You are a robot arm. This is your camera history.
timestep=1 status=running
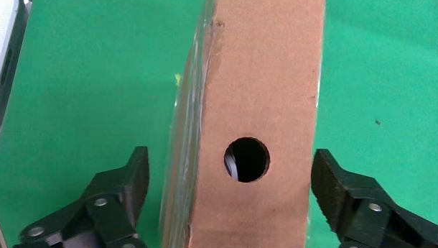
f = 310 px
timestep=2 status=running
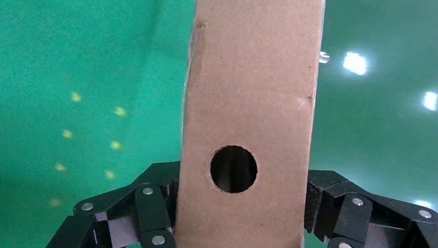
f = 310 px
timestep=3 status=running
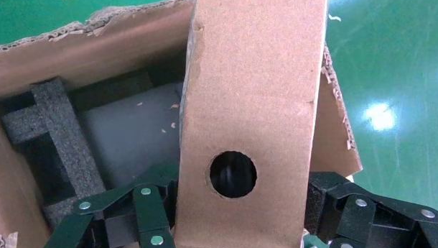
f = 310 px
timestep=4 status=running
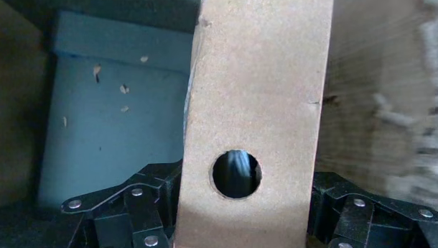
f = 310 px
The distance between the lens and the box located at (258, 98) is 12.1 cm.
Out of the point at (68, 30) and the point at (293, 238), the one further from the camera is the point at (68, 30).
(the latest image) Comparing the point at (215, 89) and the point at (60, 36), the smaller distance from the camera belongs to the point at (215, 89).
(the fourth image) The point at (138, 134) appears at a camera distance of 30.7 cm.
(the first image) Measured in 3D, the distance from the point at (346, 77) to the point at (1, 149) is 42.8 cm.
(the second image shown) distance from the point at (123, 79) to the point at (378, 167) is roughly 56.9 cm
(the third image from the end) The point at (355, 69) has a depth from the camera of 71.1 cm.
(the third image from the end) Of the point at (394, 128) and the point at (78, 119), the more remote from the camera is the point at (394, 128).
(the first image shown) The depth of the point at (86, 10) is 37.7 cm.
